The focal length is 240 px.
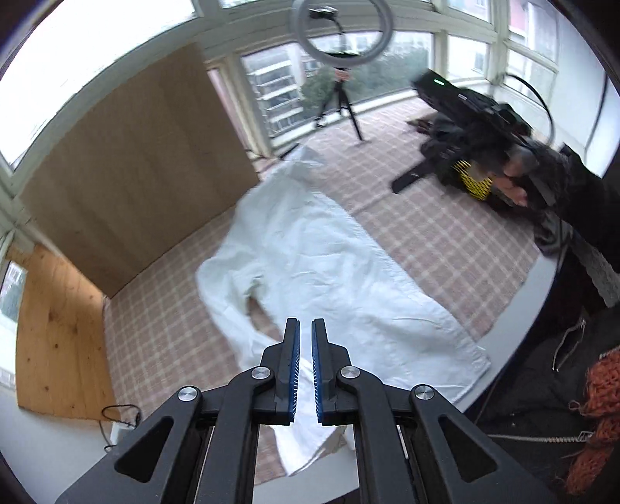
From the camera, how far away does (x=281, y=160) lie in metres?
0.606

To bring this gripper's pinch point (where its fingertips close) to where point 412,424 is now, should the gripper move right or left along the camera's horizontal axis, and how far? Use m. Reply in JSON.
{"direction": "right", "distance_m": 0.037}

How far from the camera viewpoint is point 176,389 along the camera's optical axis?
0.347 m

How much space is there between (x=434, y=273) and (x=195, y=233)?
0.524 meters

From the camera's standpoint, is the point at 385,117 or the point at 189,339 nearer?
the point at 189,339

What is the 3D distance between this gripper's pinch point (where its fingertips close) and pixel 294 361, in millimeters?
37

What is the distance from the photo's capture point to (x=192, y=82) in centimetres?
35.7

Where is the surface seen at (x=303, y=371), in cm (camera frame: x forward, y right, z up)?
(32.9, -0.5, -16.2)

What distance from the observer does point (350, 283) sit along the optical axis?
1.224 feet

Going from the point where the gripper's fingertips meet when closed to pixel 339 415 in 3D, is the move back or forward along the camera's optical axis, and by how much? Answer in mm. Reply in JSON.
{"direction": "back", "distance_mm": 61}

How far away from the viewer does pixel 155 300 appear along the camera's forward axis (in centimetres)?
45.6

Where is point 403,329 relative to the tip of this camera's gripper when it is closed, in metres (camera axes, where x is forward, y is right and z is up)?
(0.194, 0.145, -0.065)

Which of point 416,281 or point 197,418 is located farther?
point 416,281

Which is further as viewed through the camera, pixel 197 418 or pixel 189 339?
pixel 189 339

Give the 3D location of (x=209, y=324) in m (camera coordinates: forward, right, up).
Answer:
(0.403, -0.180, -0.114)

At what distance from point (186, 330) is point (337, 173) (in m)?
0.476

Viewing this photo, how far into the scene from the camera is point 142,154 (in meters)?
0.393

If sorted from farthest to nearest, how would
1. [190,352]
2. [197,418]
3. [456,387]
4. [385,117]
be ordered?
[385,117], [190,352], [456,387], [197,418]

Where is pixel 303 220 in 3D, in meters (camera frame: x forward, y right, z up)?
(0.445, -0.007, 0.081)

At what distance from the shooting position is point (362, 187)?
49.5 cm

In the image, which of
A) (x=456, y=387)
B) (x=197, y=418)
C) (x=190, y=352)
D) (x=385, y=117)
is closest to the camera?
(x=197, y=418)

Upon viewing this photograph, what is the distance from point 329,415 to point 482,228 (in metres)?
0.494

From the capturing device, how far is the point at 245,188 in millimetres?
589

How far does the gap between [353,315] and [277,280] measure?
141mm

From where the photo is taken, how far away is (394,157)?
532 millimetres

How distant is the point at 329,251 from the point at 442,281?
206mm

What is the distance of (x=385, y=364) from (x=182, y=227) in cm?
56.3
